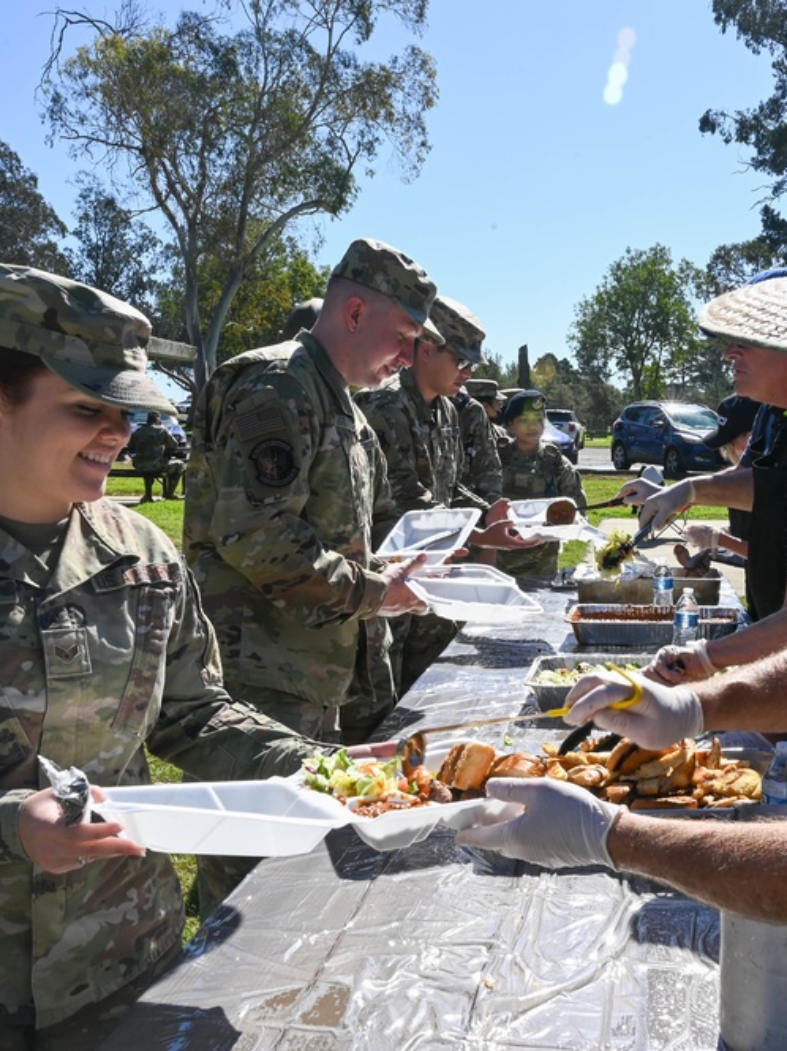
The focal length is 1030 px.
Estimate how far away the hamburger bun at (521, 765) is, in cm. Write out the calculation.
Edge pixels: (491, 765), (546, 765)
Actual size ≈ 11.8 cm
Size in pixels = 546 - 491 = 55 px
Distance = focal length · actual size / size in pixels = 1030 · 11.8 / 55 = 221.0 cm
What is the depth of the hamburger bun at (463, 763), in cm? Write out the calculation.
Edge pixels: (440, 766), (491, 766)
Actual size ≈ 10.5 cm
Size in pixels = 491 - 440 = 51 px
Distance = focal length · actual size / size in pixels = 1030 · 10.5 / 51 = 212.1 cm
